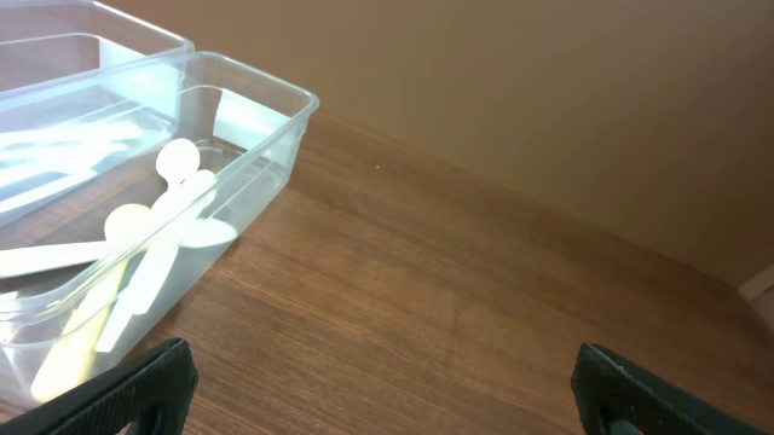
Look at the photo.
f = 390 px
Question: Along the gripper's forward direction, how far do the fingertips have left to the container near [98, 300]?
Answer: 9.1 centimetres

Question: Does the container near [98, 300] lie left or right of the jaws?
Answer: Left

